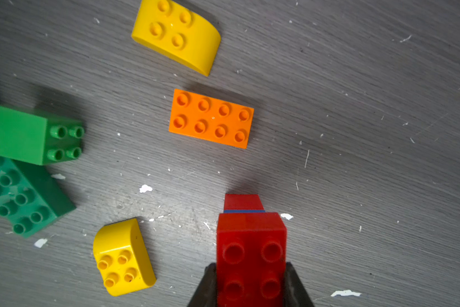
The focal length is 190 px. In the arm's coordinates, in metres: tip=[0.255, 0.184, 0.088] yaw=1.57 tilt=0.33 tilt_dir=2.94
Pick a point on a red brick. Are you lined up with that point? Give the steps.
Red brick: at (250, 236)
Where the gripper would land: (253, 272)
Error right in the picture ≈ -0.002 m
Error up in the picture ≈ 0.023 m
Picture right, in the arm's axes = (cos(yaw), sin(yaw)) = (cos(1.57), sin(1.57)) = (0.001, 1.000)
Picture up, in the arm's axes = (-sin(yaw), cos(yaw)) = (-1.000, 0.001)
Move = error right · picture right + error up · picture up = -0.002 · (0.001, 1.000) + 0.023 · (-1.000, 0.001) = (-0.023, -0.002) m
Goal = tip + move = (0.255, 0.184) + (-0.023, -0.002) = (0.232, 0.182) m
Length of the move = √((-0.023)² + (-0.002)²) = 0.023 m
Lined up (within 0.02 m)? 0.023 ≥ 0.02, so no
